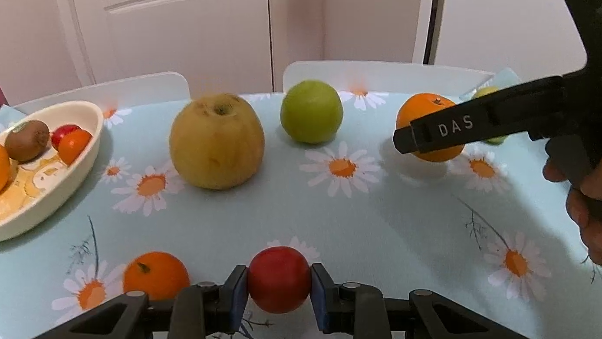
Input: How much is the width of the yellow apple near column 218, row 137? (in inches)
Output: 2.6 inches
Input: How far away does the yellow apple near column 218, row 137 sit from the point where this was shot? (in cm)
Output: 20.5 centimetres
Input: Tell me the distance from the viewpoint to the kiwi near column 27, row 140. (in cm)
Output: 25.6 centimetres
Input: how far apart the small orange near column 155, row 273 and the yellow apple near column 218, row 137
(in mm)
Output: 95 millimetres
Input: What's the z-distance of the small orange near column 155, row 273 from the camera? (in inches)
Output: 6.2 inches
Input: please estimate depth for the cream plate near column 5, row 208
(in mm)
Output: 224 millimetres
